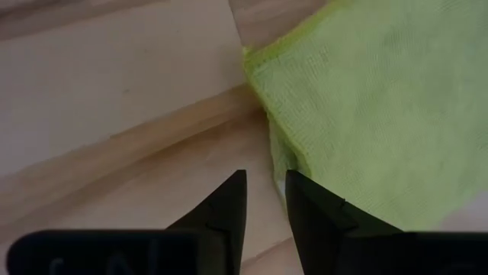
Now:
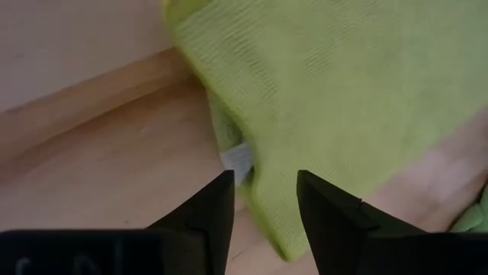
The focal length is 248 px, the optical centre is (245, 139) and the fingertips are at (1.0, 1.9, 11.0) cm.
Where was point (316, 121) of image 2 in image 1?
[370, 155]
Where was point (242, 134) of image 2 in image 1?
[298, 163]
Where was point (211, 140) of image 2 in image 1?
[269, 171]
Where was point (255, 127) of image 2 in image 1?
[311, 157]
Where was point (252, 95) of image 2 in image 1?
[310, 127]
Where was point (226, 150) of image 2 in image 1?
[282, 179]
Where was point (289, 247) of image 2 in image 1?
out of view
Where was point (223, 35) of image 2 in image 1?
[289, 75]
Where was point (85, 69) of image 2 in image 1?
[169, 104]
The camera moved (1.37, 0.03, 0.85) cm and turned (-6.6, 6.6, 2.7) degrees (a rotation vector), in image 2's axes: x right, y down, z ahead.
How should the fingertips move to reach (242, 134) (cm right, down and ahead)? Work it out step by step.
In image 1: (298, 163)
Lens distortion: small
With the camera's turn undone = (298, 163) rotated by (6.6, -6.6, -2.7) degrees = (269, 132)
Parallax in x = 269 - 242 = 27 px
Pixels from centre = 269 - 245 = 24 px
Depth = (focal length · move right - pixels from centre · move ahead) / parallax = (248 · 1.37 - 24 · 0.85) / 27 = (339.76 - 20.4) / 27 = 319.36 / 27 = 11.8 cm
Right of the camera = (x - centre x) · depth / focal length = (242 - 245) · 11.8 / 248 = -0.1 cm
Down from the camera = (y - centre y) · depth / focal length = (134 - 139) · 11.8 / 248 = -0.2 cm
From the fingertips = (right, down, depth) - fingertips = (-0.1, -0.2, 11.8) - (1.0, 1.9, 11.0) = (-1.1, -2.1, 0.8) cm
Would the fingertips close on that exact spot? no
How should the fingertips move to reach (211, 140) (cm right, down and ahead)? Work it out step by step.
In image 1: (269, 171)
Lens distortion: small
With the camera's turn undone = (269, 171) rotated by (6.6, -6.6, -2.7) degrees = (241, 142)
Parallax in x = 241 - 211 = 30 px
Pixels from centre = 241 - 245 = -4 px
Depth = (focal length · move right - pixels from centre · move ahead) / parallax = (248 · 1.37 - (-4) · 0.85) / 30 = (339.76 - (-3.4)) / 30 = 343.16 / 30 = 11.4 cm
Right of the camera = (x - centre x) · depth / focal length = (211 - 245) · 11.4 / 248 = -1.6 cm
Down from the camera = (y - centre y) · depth / focal length = (140 - 139) · 11.4 / 248 = 0.0 cm
From the fingertips = (right, down, depth) - fingertips = (-1.6, 0.0, 11.4) - (1.0, 1.9, 11.0) = (-2.6, -1.9, 0.4) cm
Would the fingertips close on that exact spot? maybe
